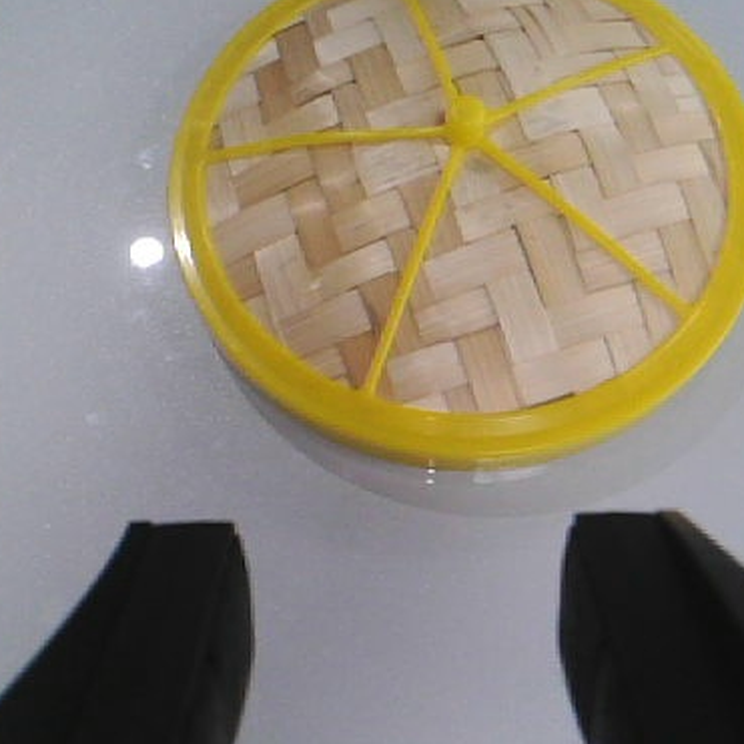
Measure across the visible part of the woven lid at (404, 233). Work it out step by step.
True span ~ 21.7 cm
Edges: (212, 330), (723, 74)
Apparent span = sqrt((723 - 212)**2 + (330 - 74)**2) = 572 px
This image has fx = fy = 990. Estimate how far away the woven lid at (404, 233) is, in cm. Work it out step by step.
Depth = focal length * true span / apparent span = 990 * 21.7 / 572 = 37.6 cm
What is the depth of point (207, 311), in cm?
34.9
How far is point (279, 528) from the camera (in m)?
0.330
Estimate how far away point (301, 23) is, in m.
0.396
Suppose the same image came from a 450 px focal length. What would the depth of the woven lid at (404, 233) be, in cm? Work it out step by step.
Depth = focal length * true span / apparent span = 450 * 21.7 / 572 = 17.1 cm
